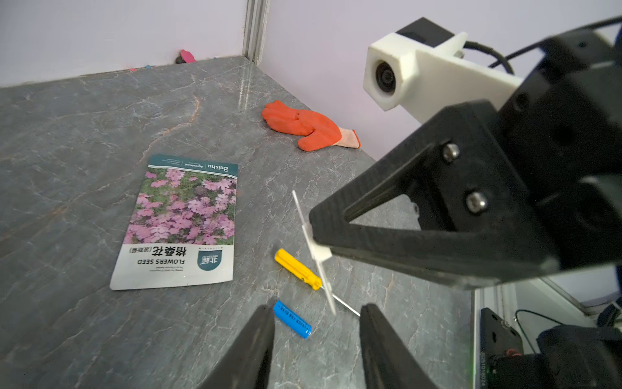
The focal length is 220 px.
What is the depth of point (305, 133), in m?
0.46
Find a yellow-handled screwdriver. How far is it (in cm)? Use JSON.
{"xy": [297, 269], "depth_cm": 27.4}
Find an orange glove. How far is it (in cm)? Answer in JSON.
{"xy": [305, 125], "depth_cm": 46.4}
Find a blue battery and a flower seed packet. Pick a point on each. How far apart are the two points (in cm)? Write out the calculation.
Blue battery: at (292, 319), depth: about 24.1 cm
Flower seed packet: at (182, 222), depth: about 26.3 cm
Offset in the image plane: about 16.6 cm
Depth offset = 26.3 - 24.1 = 2.2 cm
Distance = sqrt(offset in the image plane^2 + depth offset^2) = sqrt(16.6^2 + 2.2^2) = 16.7 cm
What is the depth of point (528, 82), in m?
0.07
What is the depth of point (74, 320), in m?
0.19
